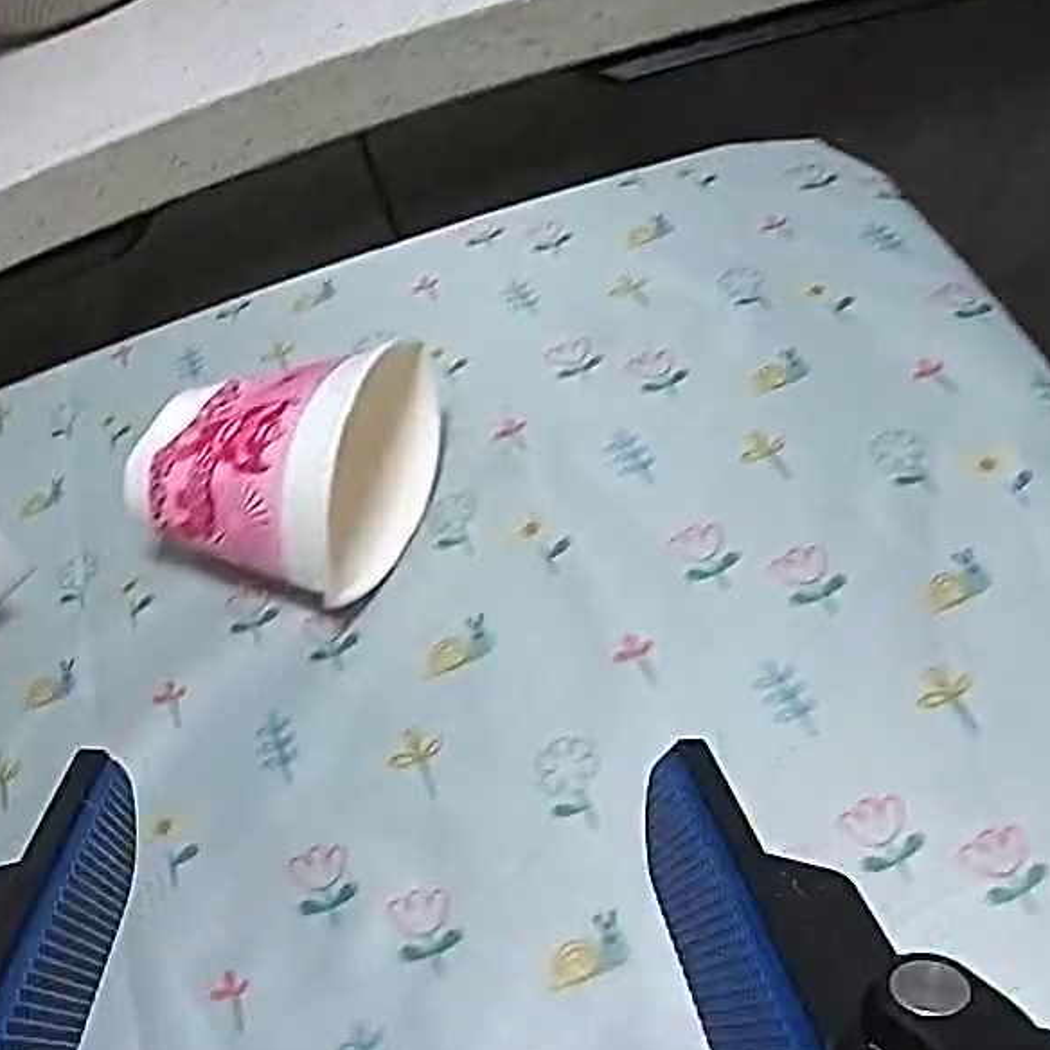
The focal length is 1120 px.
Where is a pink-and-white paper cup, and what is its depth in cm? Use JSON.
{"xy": [297, 479], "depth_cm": 31.4}
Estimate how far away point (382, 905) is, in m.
0.262
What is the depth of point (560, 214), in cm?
44.0
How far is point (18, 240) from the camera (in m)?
0.494
